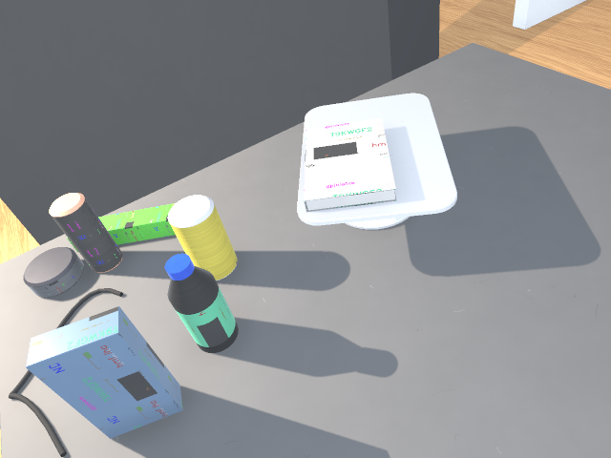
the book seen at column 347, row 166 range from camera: 632 mm
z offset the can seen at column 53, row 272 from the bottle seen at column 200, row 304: 186 mm
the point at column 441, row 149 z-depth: 655 mm
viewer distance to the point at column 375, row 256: 668 mm
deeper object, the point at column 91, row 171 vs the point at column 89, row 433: the point at column 91, row 171
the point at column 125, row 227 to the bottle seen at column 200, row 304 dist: 309 mm
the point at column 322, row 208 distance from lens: 608 mm
